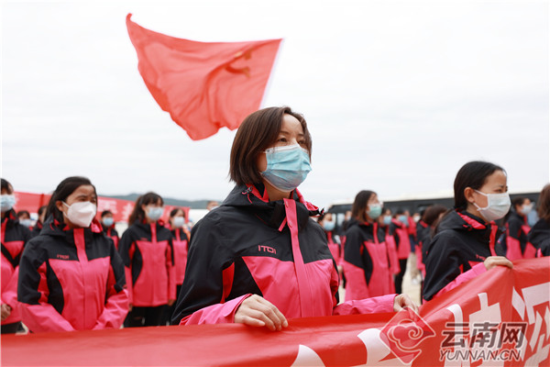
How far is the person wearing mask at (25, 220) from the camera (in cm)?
971.1
